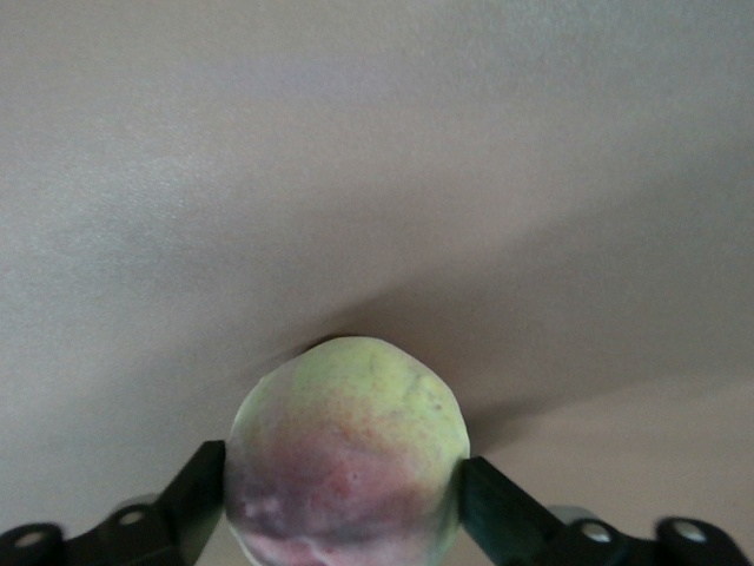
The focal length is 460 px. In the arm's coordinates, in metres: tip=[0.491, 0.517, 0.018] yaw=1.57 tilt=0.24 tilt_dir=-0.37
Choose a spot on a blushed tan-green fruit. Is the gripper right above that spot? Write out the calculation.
Blushed tan-green fruit: pixel (349, 439)
Where the gripper would land: (355, 425)
Error right in the picture ≈ 0.004 m
Error up in the picture ≈ 0.029 m (measured parallel to the ground, though from here the point appears below the landing spot)
Picture right, in the arm's axes = (cos(yaw), sin(yaw)) = (cos(1.57), sin(1.57)) = (0.001, 1.000)
Picture up, in the arm's axes = (-sin(yaw), cos(yaw)) = (-1.000, 0.001)
Move = error right * picture right + error up * picture up = 0.004 * (0.001, 1.000) + 0.029 * (-1.000, 0.001) = (-0.029, 0.004) m
New position = tip + move = (0.491, 0.517) + (-0.029, 0.004) = (0.462, 0.521) m
Length of the move = sqrt((-0.029)^2 + 0.004^2) = 0.029 m
Lined up (within 0.02 m)? 0.029 >= 0.02, so no
